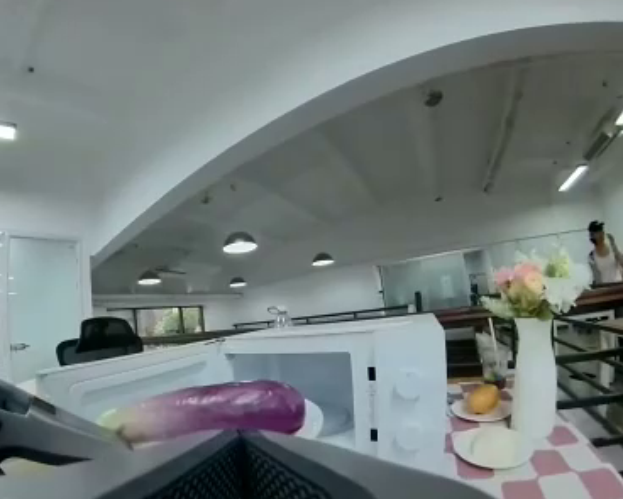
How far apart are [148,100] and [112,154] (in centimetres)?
97.7

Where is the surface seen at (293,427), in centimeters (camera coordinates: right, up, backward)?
(-0.6, -10.7, -13.2)

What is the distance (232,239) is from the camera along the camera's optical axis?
3.52m

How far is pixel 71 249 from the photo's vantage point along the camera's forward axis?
7.981 feet

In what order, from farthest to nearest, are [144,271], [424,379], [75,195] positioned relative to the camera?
[144,271]
[75,195]
[424,379]

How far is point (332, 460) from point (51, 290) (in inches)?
146.61

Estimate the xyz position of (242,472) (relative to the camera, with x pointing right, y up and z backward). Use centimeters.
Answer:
(-2.3, -8.9, -7.5)

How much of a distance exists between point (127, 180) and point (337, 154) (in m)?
2.72

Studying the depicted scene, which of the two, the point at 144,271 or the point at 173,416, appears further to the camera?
the point at 144,271

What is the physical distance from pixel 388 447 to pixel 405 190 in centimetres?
484.8

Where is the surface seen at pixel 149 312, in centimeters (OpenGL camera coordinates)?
(-365.5, -132.5, -492.1)

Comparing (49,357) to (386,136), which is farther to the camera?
(386,136)

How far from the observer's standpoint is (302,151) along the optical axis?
352.2 centimetres

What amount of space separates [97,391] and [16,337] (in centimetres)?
332.8

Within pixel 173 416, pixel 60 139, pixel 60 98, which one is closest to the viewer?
pixel 173 416

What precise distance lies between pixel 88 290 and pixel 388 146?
14.659 feet

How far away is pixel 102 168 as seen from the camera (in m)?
2.74

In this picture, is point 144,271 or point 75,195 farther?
point 144,271

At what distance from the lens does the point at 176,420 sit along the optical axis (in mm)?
113

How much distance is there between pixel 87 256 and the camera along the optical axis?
8.468 ft

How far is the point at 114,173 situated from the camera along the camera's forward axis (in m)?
2.58

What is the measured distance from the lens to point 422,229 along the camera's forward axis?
5362mm

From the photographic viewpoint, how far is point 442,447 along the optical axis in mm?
283
